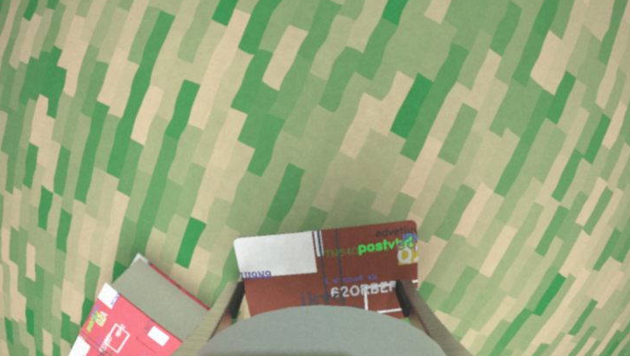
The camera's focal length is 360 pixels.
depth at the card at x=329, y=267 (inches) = 6.6
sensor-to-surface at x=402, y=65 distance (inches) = 5.8
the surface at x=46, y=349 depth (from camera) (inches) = 7.6
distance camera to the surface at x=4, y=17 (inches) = 5.6
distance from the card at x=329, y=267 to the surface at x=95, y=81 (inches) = 5.8
